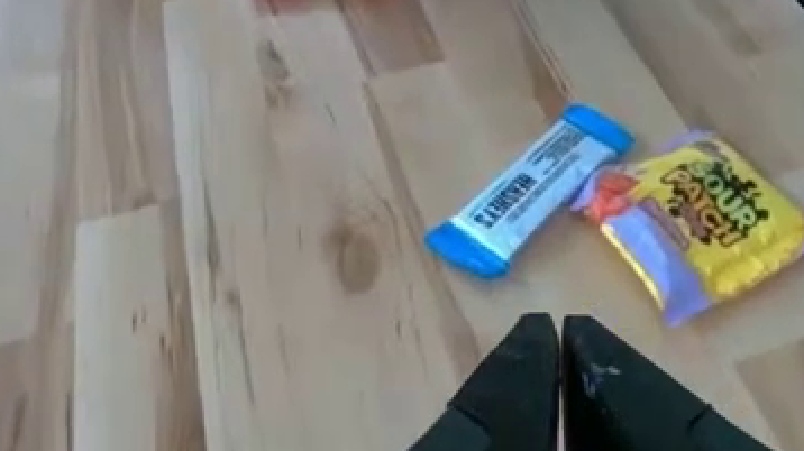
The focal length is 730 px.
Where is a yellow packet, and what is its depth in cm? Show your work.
Position in the image: (704, 227)
Edges: (650, 158), (754, 285)
Size in the image = sqrt((754 - 650)**2 + (285 - 158)**2) = 164 px
Physical size ~ 6.5 cm
Distance = focal length * physical size / size in the image = 730 * 6.5 / 164 = 28.9 cm
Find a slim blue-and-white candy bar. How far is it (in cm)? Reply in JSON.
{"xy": [488, 229], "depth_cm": 28.4}
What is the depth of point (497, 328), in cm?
26.8
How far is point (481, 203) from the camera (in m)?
0.291
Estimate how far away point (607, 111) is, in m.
0.331
